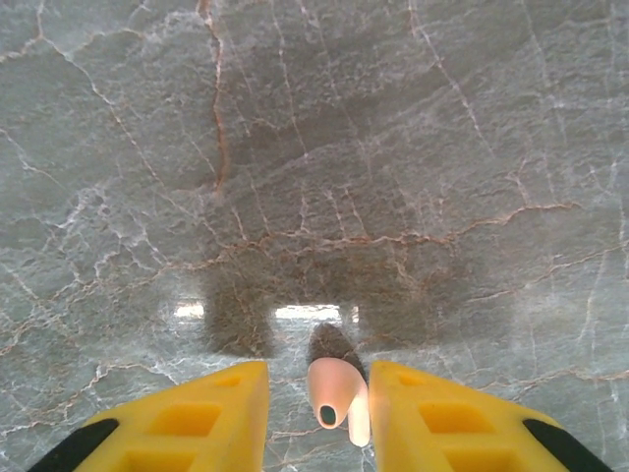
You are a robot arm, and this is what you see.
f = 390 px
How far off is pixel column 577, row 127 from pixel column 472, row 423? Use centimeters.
6.5
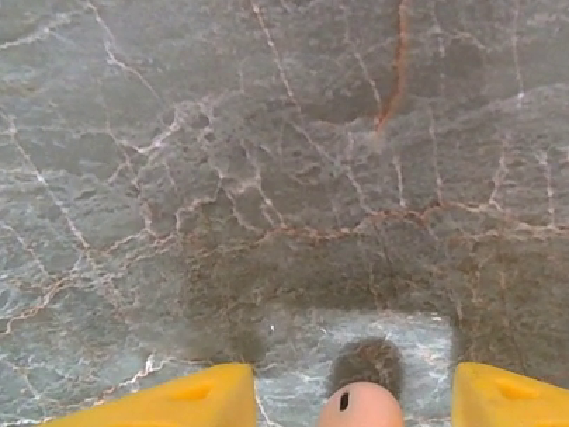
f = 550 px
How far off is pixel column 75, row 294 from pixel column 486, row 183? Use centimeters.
7.4
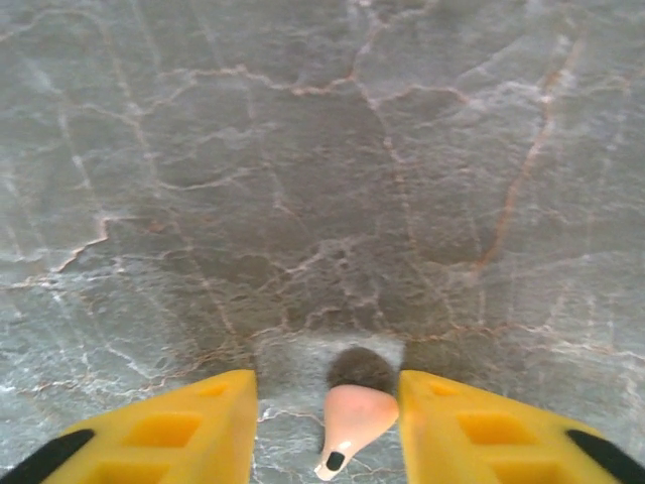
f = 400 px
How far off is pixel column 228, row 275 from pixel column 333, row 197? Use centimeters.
2.9
